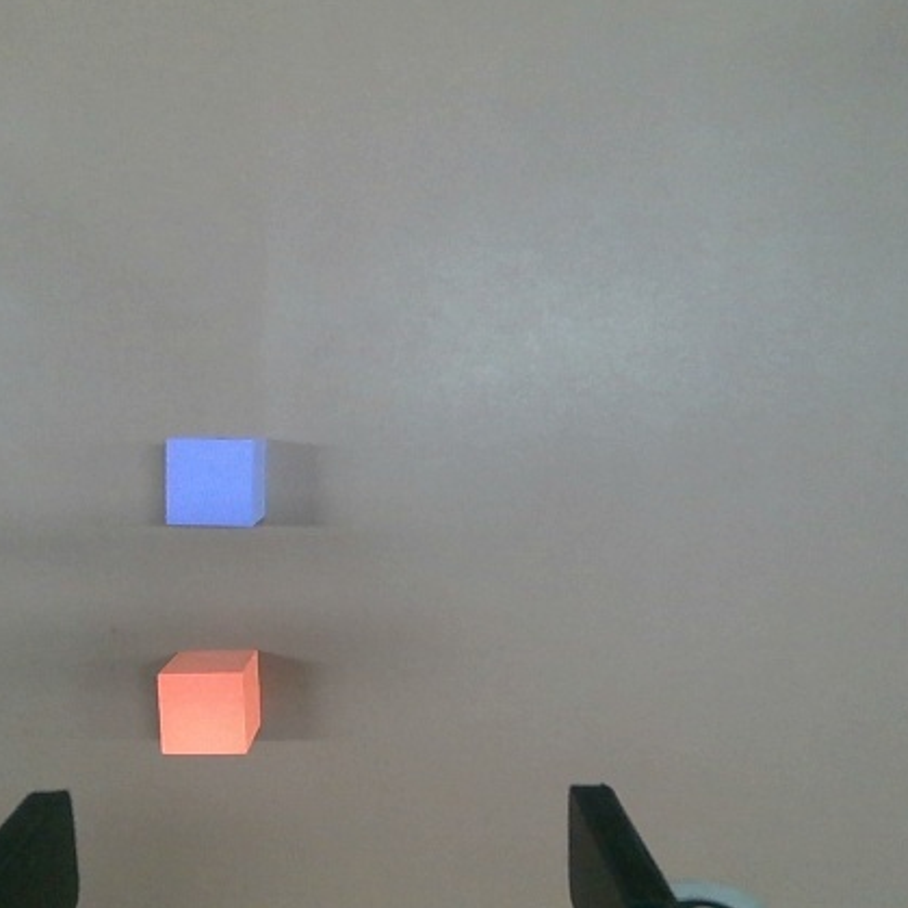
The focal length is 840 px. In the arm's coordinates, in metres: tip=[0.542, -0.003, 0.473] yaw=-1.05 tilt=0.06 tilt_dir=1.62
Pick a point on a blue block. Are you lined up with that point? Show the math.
Blue block: pixel (215, 477)
Spot straight below the gripper: (393, 520)
Offset right in the picture ≈ -0.120 m
Offset up in the picture ≈ 0.038 m
Picture right, in the arm's axes = (cos(yaw), sin(yaw)) = (cos(-1.05), sin(-1.05)) = (0.498, -0.867)
Picture up, in the arm's axes = (-sin(yaw), cos(yaw)) = (0.867, 0.498)
Move = offset right · picture right + offset up · picture up = -0.120 · (0.498, -0.867) + 0.038 · (0.867, 0.498) = (-0.027, 0.123) m
New position = tip + move = (0.542, -0.003) + (-0.027, 0.123) = (0.515, 0.120) m
Distance to move = √((-0.027)² + 0.123²) = 0.126 m
Lined up (within 0.02 m)? 0.126 ≥ 0.02, so no
